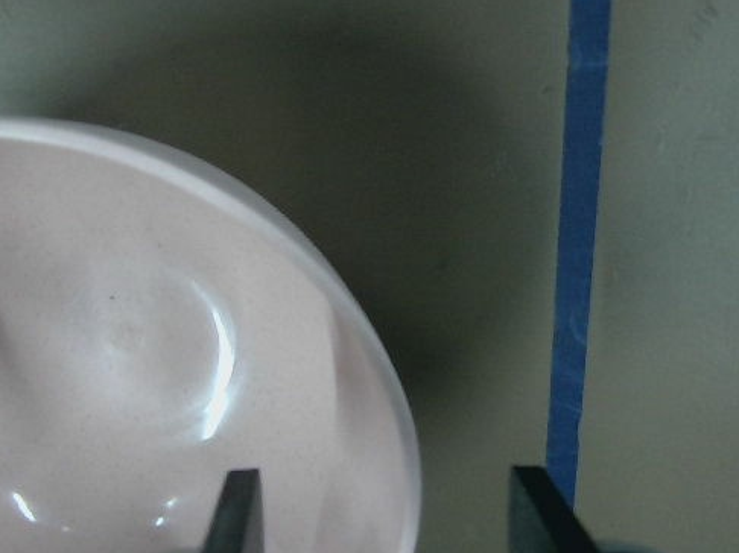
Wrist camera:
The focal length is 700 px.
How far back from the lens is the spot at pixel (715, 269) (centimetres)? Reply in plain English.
Along the camera's viewing axis, the spot at pixel (715, 269) is 19.6 cm out.
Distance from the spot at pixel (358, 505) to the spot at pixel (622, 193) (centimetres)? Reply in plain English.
Going straight from the spot at pixel (622, 193) to the spot at pixel (358, 505) covers 10.4 cm.
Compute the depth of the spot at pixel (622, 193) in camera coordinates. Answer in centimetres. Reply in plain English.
The spot at pixel (622, 193) is at a depth of 18.6 cm.
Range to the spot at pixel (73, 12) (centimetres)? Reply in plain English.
The spot at pixel (73, 12) has a depth from the camera of 16.2 cm.
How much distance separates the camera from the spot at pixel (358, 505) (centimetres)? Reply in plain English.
Relative to the camera, the spot at pixel (358, 505) sits at a depth of 15.1 cm.
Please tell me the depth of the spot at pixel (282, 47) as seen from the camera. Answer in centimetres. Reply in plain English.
The distance from the camera to the spot at pixel (282, 47) comes out to 16.8 cm.
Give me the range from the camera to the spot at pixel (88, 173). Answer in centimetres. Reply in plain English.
The picture puts the spot at pixel (88, 173) at a depth of 16.8 cm.
